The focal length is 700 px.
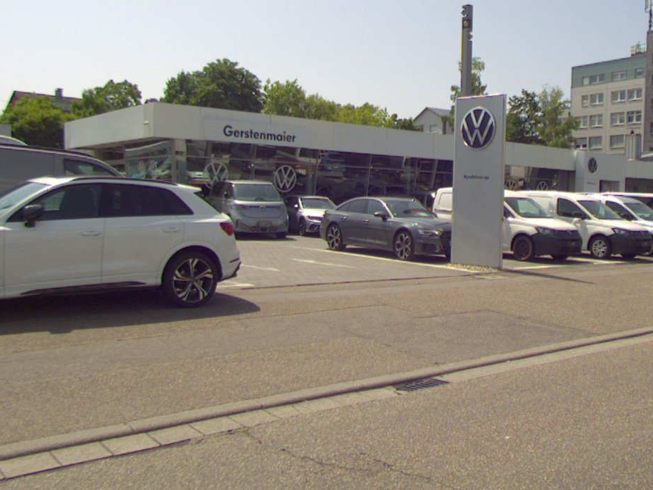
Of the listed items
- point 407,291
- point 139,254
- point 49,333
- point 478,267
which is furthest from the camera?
point 478,267

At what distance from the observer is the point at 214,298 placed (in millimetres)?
9992

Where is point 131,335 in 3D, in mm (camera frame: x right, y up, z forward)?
(-2009, -902, 7525)

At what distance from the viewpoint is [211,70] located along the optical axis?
7801 cm

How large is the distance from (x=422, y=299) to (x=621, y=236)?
10.3 m

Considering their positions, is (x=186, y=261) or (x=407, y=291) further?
(x=407, y=291)

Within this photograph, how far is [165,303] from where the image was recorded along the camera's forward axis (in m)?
9.36

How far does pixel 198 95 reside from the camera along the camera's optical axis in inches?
2973

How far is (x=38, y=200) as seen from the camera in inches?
322

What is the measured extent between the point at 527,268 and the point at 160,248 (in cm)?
903

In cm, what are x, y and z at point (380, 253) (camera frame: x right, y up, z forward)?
(144, -21, 1839)

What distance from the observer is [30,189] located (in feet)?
30.2

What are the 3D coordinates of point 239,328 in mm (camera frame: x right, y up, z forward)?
(-961, -894, 7995)

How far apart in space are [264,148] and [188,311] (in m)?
23.8

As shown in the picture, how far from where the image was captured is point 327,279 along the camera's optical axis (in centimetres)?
1252

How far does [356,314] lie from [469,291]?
10.1ft

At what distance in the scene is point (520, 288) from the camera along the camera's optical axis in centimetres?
1205

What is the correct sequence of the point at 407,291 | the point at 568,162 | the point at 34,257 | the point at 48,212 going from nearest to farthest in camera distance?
the point at 34,257 → the point at 48,212 → the point at 407,291 → the point at 568,162

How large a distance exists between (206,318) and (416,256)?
9.01m

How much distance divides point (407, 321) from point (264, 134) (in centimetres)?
1898

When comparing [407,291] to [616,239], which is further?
[616,239]

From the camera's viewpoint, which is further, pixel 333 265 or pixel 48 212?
pixel 333 265

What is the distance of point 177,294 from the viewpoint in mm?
9073
